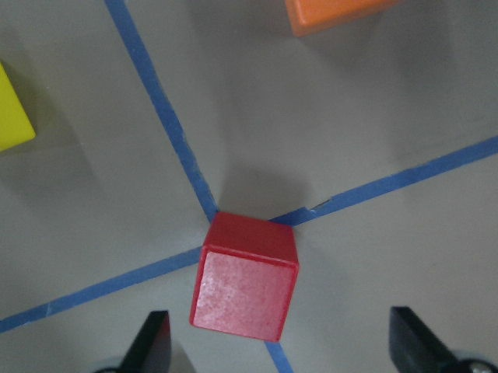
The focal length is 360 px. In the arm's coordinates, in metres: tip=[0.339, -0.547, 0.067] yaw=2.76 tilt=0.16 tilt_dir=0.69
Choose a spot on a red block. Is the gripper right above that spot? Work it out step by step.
Red block: pixel (247, 271)
Going straight down, the gripper lands at: (278, 293)
Error right in the image: about -0.016 m
Error up in the image: about 0.012 m
Image right, in the arm's axes = (cos(yaw), sin(yaw)) = (cos(2.76), sin(2.76)) = (-0.928, 0.372)
Image up, in the arm's axes = (-sin(yaw), cos(yaw)) = (-0.372, -0.928)
Move = error right * image right + error up * image up = -0.016 * (-0.928, 0.372) + 0.012 * (-0.372, -0.928) = (0.010, -0.017) m
Target = tip + move = (0.339, -0.547) + (0.010, -0.017) = (0.349, -0.564) m
Distance to move = sqrt(0.010^2 + (-0.017)^2) = 0.01972 m
Lined up (within 0.02 m)? 0.01972 < 0.02, so yes
